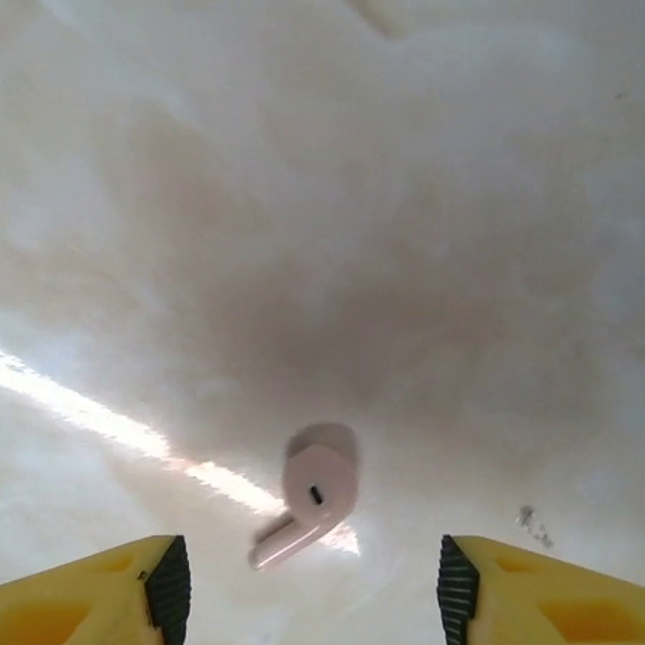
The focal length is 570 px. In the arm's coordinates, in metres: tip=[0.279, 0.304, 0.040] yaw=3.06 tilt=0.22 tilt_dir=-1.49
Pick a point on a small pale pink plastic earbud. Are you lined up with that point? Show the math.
Small pale pink plastic earbud: pixel (319, 476)
Going straight down, the gripper lands at: (319, 482)
Gap right in the image ≈ 0.000 m
Gap up in the image ≈ 0.001 m
Image right, in the arm's axes = (cos(yaw), sin(yaw)) = (cos(3.06), sin(3.06)) = (-0.997, 0.082)
Image up, in the arm's axes = (-sin(yaw), cos(yaw)) = (-0.082, -0.997)
Move = gap right × image right + gap up × image up = 0.000 × (-0.997, 0.082) + 0.001 × (-0.082, -0.997) = (0.000, -0.001) m
New position = tip + move = (0.279, 0.304) + (0.000, -0.001) = (0.279, 0.303) m
Distance to move = √(0.000² + (-0.001)²) = 0.001 m
Lined up (within 0.02 m)? 0.001 < 0.02, so yes
